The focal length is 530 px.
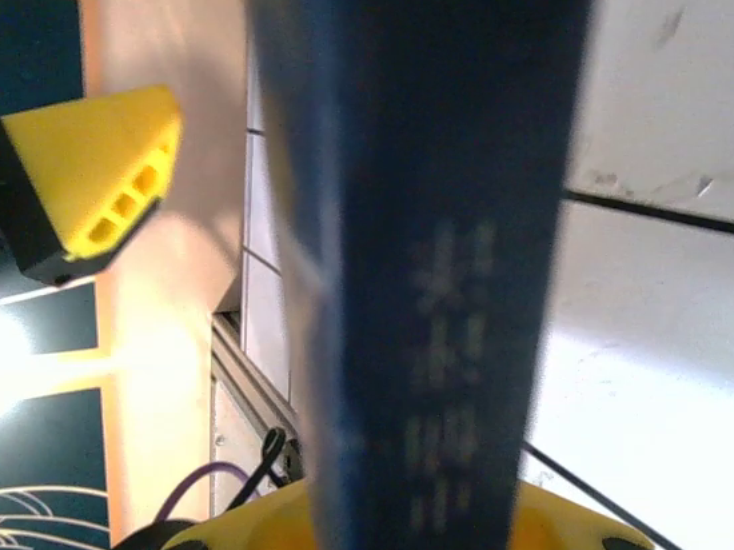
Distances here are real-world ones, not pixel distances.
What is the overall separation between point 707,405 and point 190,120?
1.528 ft

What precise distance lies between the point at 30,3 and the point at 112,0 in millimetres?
57

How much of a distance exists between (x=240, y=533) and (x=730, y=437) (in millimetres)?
141

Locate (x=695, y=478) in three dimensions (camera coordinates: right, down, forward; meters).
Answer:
(0.099, 0.061, 0.151)

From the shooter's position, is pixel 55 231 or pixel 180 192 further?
pixel 180 192

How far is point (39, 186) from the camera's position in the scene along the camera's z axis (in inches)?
7.24

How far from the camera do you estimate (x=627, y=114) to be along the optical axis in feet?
0.534

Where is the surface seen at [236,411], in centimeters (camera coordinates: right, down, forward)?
(-12.8, 13.5, 52.0)

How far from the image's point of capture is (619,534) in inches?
2.37

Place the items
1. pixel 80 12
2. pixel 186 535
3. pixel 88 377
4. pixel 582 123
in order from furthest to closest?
1. pixel 88 377
2. pixel 80 12
3. pixel 582 123
4. pixel 186 535

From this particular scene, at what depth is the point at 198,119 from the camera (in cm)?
49.3

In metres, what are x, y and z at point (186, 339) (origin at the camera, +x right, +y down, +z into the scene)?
(-0.189, 0.068, 0.557)

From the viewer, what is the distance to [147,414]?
22.13 inches

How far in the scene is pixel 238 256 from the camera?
21.73 inches

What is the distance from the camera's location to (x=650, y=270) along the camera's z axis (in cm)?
15.9

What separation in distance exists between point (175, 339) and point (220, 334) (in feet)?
0.160

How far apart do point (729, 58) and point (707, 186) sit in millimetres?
34

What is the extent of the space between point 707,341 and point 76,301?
19.71 inches

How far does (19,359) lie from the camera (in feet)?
1.571

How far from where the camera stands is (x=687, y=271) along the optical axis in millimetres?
150

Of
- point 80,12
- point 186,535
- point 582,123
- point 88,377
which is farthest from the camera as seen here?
point 88,377

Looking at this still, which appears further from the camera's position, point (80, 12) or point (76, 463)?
point (76, 463)

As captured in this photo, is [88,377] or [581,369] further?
[88,377]
